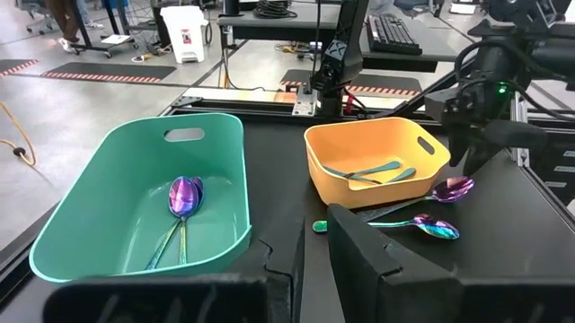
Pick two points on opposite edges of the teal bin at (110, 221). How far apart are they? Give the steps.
Physical span ≈ 23.2 cm
Opposite edges: (59, 204), (246, 190)
Span in the image = √((246 − 59)² + (204 − 190)²) = 188 px
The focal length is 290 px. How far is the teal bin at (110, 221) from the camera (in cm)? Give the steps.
Depth = focal length × physical span / span in the image = 290 × 23.2 / 188 = 35.8 cm
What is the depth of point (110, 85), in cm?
300.9
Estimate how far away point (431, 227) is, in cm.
39.6
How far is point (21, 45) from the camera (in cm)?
397.0
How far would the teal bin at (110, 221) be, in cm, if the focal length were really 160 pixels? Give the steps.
Depth = focal length × physical span / span in the image = 160 × 23.2 / 188 = 19.7 cm
